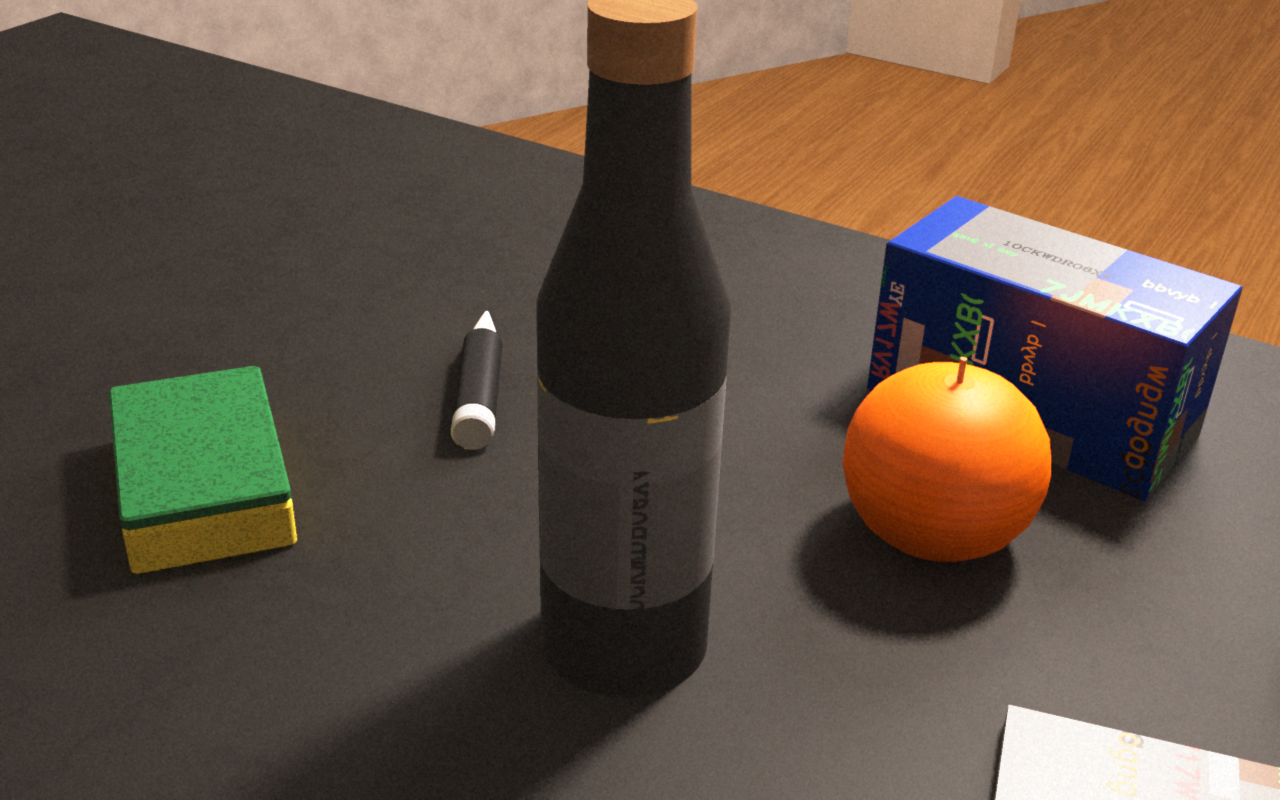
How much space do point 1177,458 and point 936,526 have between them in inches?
6.10

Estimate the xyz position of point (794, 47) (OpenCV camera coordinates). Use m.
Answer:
(0.383, -0.874, 3.569)

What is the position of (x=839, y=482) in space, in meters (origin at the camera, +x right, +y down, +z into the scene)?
(0.083, 0.035, 0.602)

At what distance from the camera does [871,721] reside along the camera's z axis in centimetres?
48.7

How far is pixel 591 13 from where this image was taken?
0.388 metres

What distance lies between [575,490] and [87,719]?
18.3 centimetres

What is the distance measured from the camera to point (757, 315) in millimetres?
719

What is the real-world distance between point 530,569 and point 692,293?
17.0 centimetres

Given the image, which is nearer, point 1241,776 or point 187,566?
point 1241,776

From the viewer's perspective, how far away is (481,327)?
66.9 centimetres

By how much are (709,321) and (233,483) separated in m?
0.217

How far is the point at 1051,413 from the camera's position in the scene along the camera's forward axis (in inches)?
23.85

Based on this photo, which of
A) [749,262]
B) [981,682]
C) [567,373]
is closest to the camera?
[567,373]

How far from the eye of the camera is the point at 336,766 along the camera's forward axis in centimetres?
46.4

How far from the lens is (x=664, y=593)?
471mm

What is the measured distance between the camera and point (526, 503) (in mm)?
584
